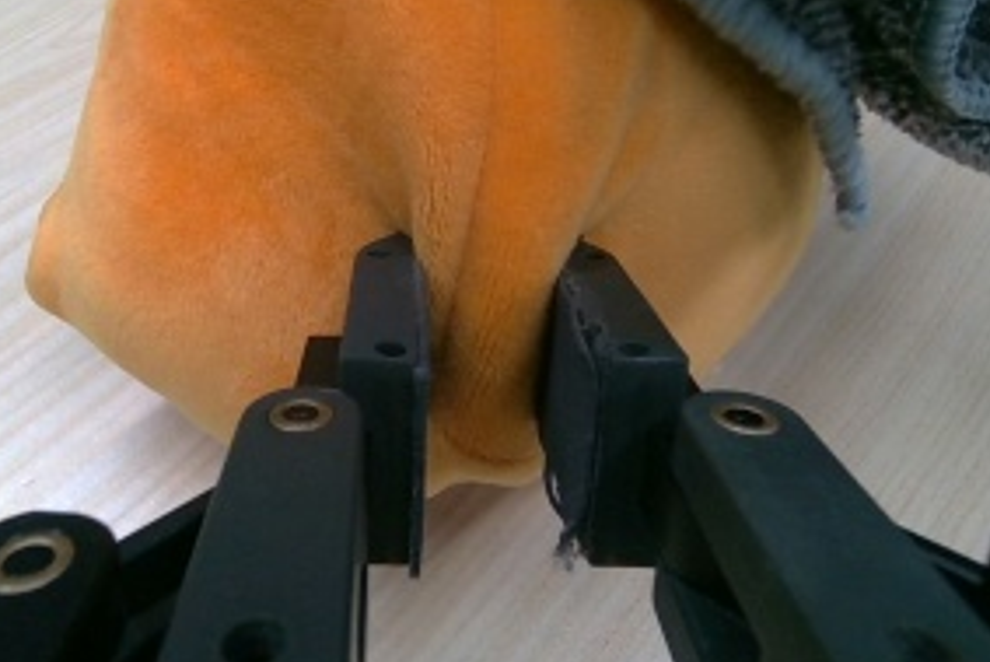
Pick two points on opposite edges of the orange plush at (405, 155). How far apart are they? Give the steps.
True size ~ 11.8 cm
Opposite edges: (99, 64), (789, 271)
Size in pixels = sqrt((789 - 99)**2 + (271 - 64)**2) = 720 px
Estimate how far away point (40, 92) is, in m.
0.246
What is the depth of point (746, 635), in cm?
6.5
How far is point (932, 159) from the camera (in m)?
0.221
